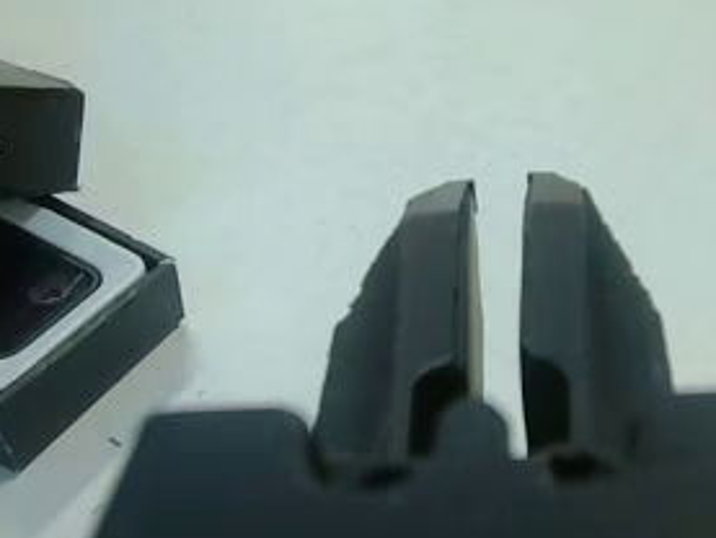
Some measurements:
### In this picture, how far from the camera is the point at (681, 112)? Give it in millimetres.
289 mm

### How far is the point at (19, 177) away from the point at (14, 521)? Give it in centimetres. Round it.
7 cm

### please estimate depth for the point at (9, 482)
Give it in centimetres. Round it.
17 cm

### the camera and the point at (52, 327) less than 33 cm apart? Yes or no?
yes

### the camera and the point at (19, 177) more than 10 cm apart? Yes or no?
yes

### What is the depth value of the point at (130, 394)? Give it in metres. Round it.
0.18 m

